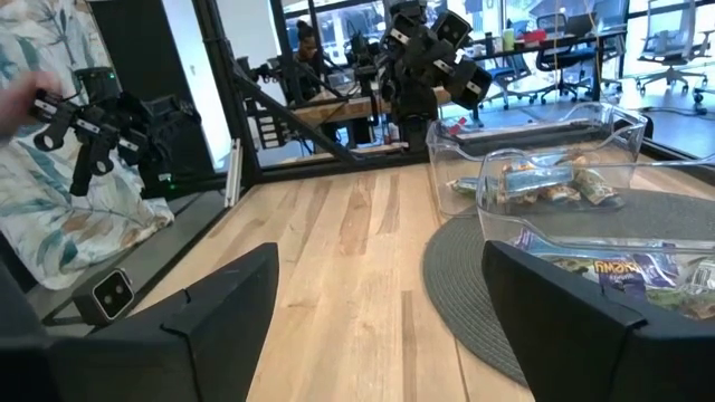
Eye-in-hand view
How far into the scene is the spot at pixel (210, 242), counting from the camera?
Depth: 57.0 centimeters.
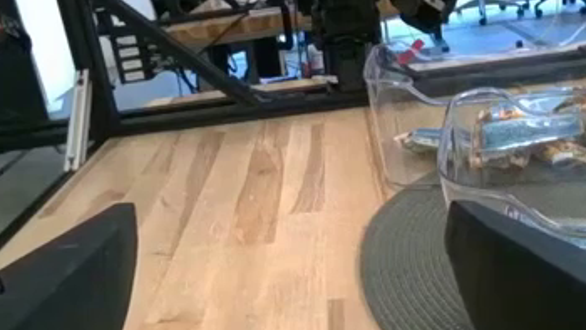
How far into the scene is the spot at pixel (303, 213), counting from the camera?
Depth: 50.9 centimeters.
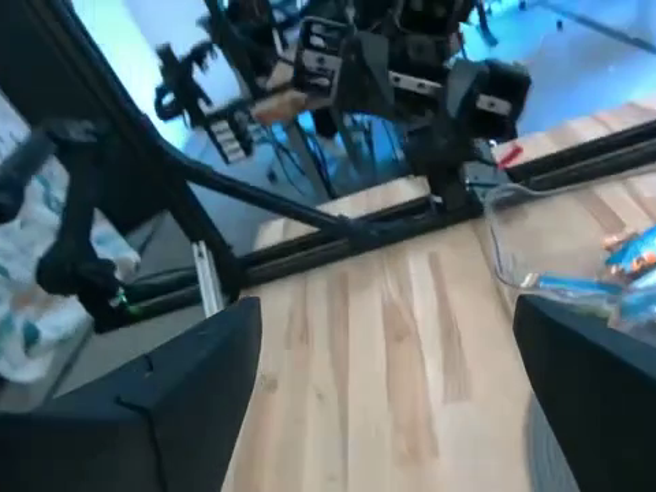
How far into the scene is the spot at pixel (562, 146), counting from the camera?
Depth: 66.7 centimeters.
